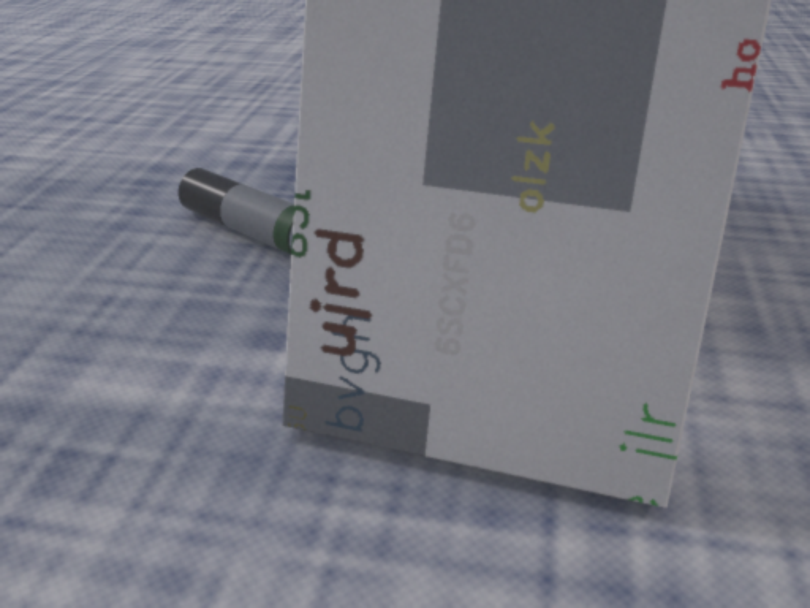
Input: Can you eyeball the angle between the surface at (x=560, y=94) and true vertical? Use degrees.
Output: 18
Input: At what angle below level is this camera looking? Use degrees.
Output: 33
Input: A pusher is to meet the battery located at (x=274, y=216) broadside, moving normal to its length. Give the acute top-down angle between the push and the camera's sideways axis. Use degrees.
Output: 52
